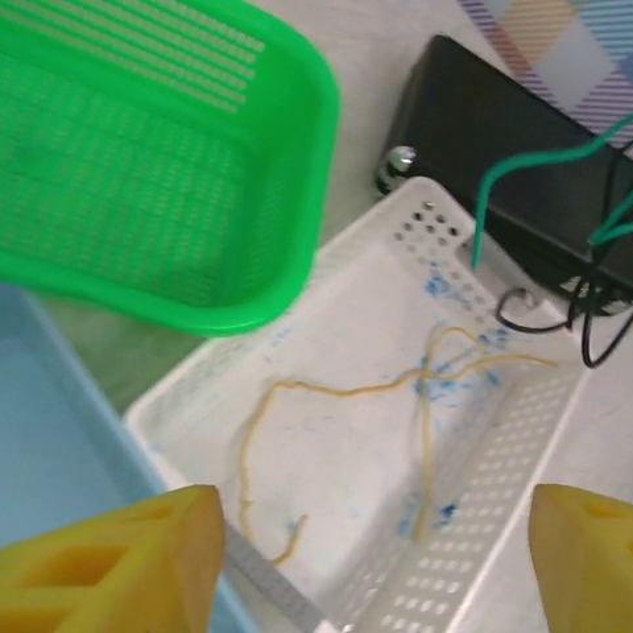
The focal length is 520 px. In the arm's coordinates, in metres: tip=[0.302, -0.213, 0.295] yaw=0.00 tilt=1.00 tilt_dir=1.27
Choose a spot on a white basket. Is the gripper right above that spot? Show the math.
White basket: pixel (332, 460)
Going straight down, the gripper lands at: (192, 564)
Error right in the picture ≈ 0.089 m
Error up in the picture ≈ 0.070 m
Picture right, in the arm's axes = (cos(yaw), sin(yaw)) = (cos(0.00), sin(0.00)) = (1.000, 0.000)
Picture up, in the arm's axes = (-sin(yaw), cos(yaw)) = (0.000, 1.000)
Move = error right × picture right + error up × picture up = 0.089 × (1.000, 0.000) + 0.070 × (0.000, 1.000) = (0.089, 0.070) m
Goal = tip + move = (0.302, -0.213) + (0.089, 0.070) = (0.391, -0.143) m
Length of the move = √(0.089² + 0.070²) = 0.113 m
Lined up (within 0.02 m)? 0.113 ≥ 0.02, so no
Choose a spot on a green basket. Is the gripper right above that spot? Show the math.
Green basket: pixel (145, 141)
Going straight down, the gripper lands at: (192, 564)
Error right in the picture ≈ -0.081 m
Error up in the picture ≈ 0.304 m
Picture right, in the arm's axes = (cos(yaw), sin(yaw)) = (cos(0.00), sin(0.00)) = (1.000, 0.000)
Picture up, in the arm's axes = (-sin(yaw), cos(yaw)) = (0.000, 1.000)
Move = error right × picture right + error up × picture up = -0.081 × (1.000, 0.000) + 0.304 × (0.000, 1.000) = (-0.081, 0.304) m
Goal = tip + move = (0.302, -0.213) + (-0.081, 0.304) = (0.221, 0.091) m
Length of the move = √((-0.081)² + 0.304²) = 0.315 m
Lined up (within 0.02 m)? 0.315 ≥ 0.02, so no
